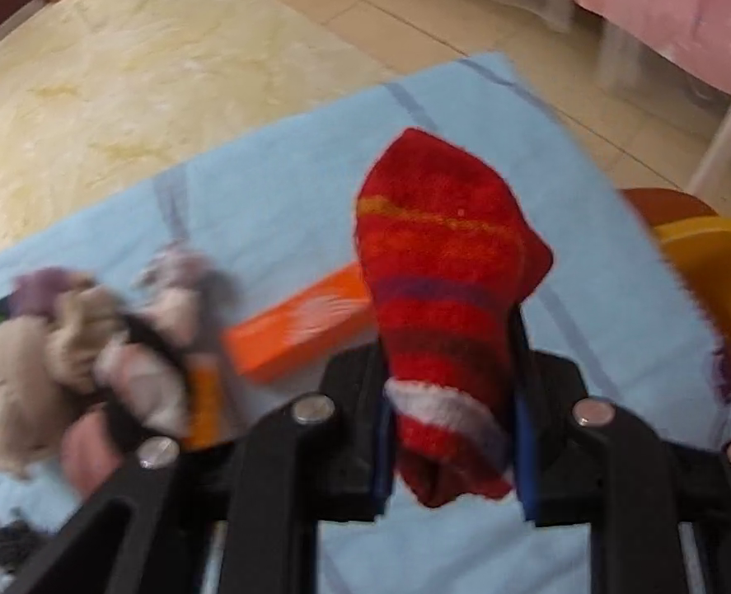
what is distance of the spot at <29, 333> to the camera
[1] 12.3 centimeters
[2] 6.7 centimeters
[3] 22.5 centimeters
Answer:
[3]
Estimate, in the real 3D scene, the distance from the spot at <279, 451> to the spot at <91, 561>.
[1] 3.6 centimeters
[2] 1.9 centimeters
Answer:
[1]
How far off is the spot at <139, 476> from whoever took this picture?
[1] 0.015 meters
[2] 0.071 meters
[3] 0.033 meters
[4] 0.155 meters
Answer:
[2]
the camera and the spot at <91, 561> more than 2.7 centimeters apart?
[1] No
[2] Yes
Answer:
[2]
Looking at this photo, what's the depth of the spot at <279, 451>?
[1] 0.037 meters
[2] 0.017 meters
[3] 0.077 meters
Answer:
[3]
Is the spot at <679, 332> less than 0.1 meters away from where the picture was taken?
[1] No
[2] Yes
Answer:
[1]
